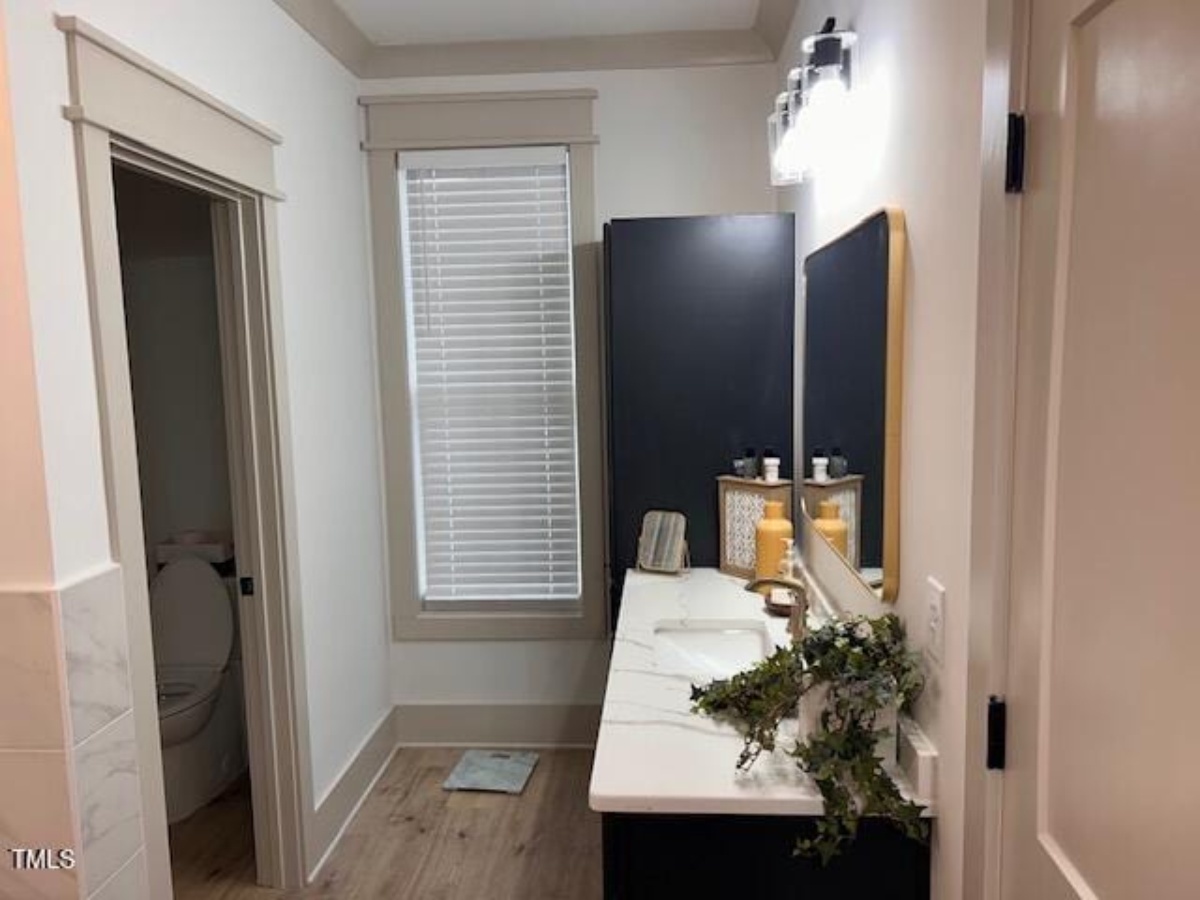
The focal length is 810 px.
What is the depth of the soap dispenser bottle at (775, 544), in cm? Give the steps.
Edge pixels: (774, 499), (772, 578)
Physical span: about 23.7 cm
Span in the image = sqrt((774 - 772)^2 + (578 - 499)^2) = 79 px
Distance = focal length * physical span / span in the image = 810 * 23.7 / 79 = 243.0 cm
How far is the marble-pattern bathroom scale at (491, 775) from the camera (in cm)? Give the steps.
Edge pixels: (452, 768), (533, 773)
Physical span: about 30.2 cm
Span in the image = sqrt((533 - 452)^2 + (773 - 768)^2) = 81 px
Distance = focal length * physical span / span in the image = 810 * 30.2 / 81 = 302.0 cm
